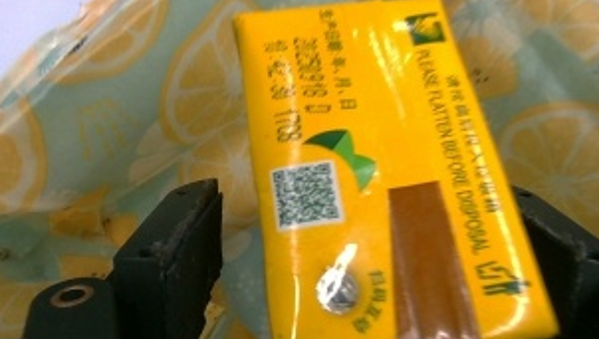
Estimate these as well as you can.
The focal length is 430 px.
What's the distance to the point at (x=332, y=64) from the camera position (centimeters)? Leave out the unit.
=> 7.3
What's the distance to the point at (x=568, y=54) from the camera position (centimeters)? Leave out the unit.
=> 12.3
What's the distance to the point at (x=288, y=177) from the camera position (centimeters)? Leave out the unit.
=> 6.4
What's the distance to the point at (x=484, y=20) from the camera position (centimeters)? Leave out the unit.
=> 14.3
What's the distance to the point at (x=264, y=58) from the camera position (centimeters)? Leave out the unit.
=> 7.3
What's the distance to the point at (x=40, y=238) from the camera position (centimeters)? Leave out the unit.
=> 13.2
